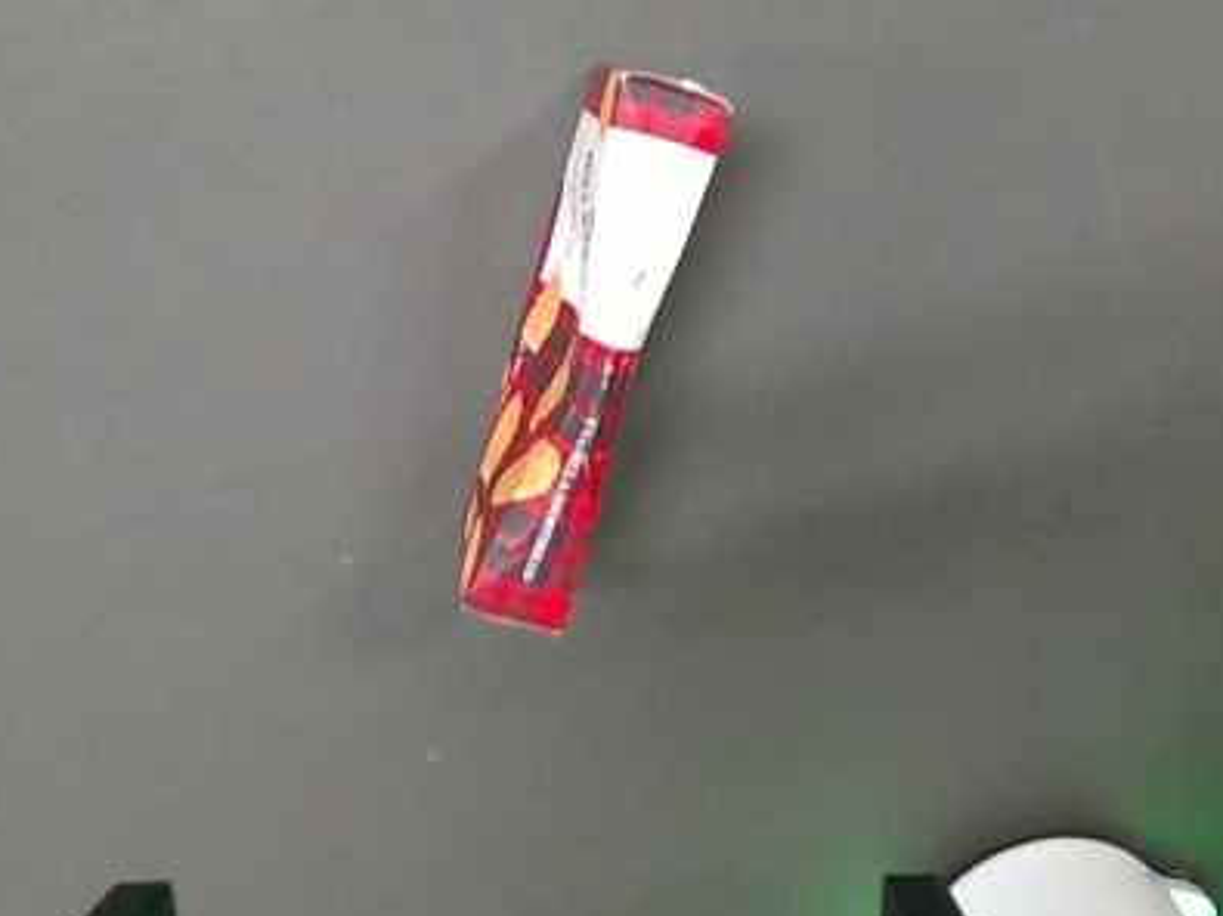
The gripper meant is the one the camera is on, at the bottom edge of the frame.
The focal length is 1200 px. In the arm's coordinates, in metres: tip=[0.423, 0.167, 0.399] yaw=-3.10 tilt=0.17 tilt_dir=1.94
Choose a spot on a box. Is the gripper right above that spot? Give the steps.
Box: pixel (592, 351)
Where the gripper would land: (526, 355)
Error right in the image ≈ 0.025 m
Error up in the image ≈ 0.016 m
Image right, in the arm's axes = (cos(yaw), sin(yaw)) = (cos(-3.10), sin(-3.10)) = (-0.999, -0.042)
Image up, in the arm's axes = (-sin(yaw), cos(yaw)) = (0.042, -0.999)
Move = error right × image right + error up × image up = 0.025 × (-0.999, -0.042) + 0.016 × (0.042, -0.999) = (-0.024, -0.017) m
New position = tip + move = (0.423, 0.167) + (-0.024, -0.017) = (0.399, 0.150) m
Length of the move = √((-0.024)² + (-0.017)²) = 0.029 m
Lined up (within 0.02 m)? 0.029 ≥ 0.02, so no
